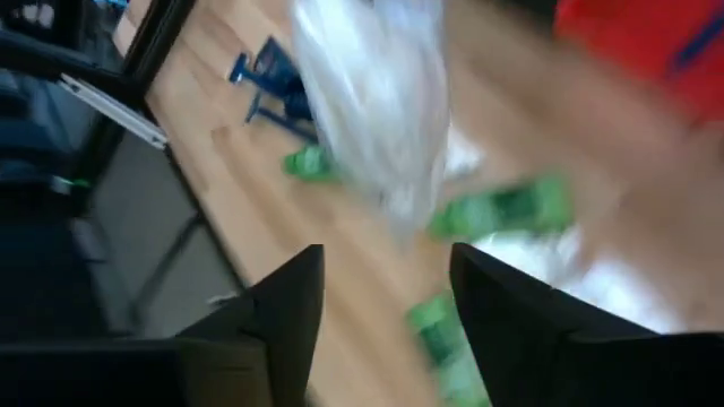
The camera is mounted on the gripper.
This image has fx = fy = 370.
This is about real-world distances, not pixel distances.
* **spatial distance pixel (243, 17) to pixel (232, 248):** 293 mm.
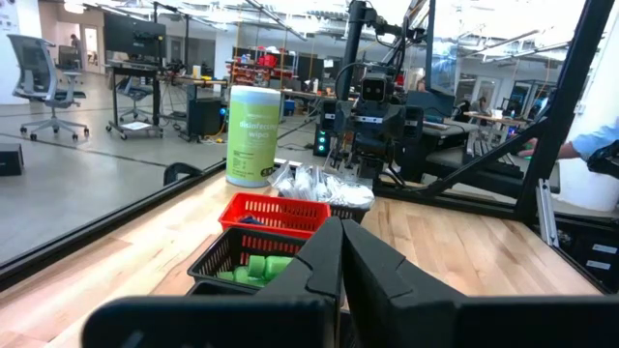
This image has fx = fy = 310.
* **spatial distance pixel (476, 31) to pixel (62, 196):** 4489 mm.
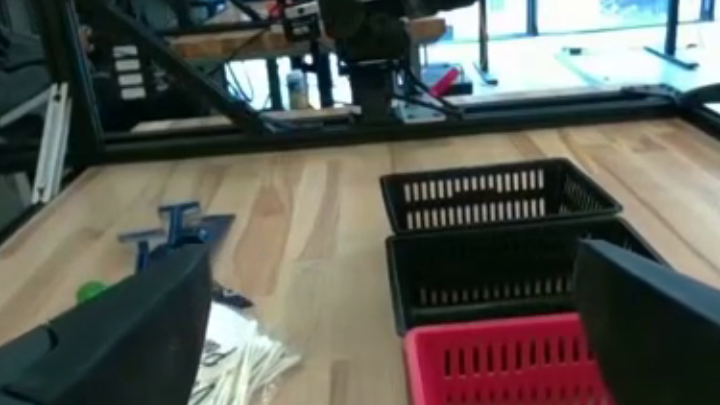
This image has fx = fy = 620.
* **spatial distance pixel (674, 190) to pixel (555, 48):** 3700 mm.
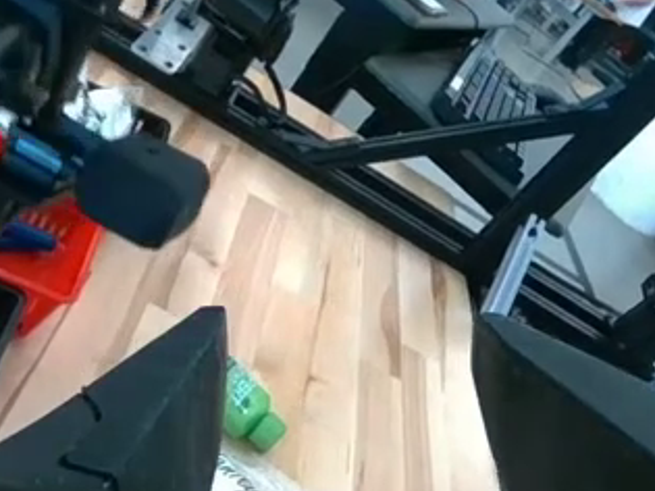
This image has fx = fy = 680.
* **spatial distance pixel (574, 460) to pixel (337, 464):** 410 mm.
